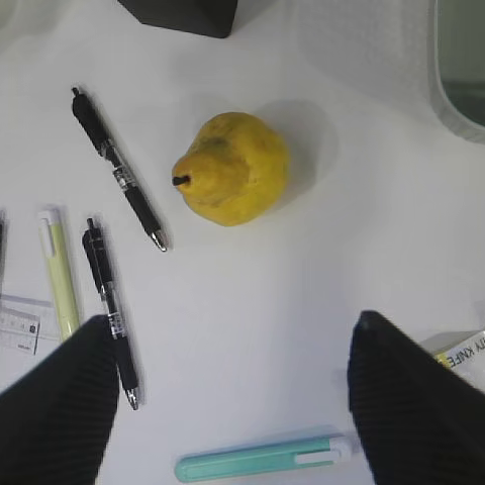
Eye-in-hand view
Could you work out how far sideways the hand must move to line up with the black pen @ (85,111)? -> Left by 4.2in
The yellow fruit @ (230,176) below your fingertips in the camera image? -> No
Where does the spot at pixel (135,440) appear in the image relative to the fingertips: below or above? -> Below
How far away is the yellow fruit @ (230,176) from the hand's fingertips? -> Approx. 6.9in
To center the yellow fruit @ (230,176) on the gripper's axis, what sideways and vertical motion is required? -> Right by 0.2in; down by 0.8in
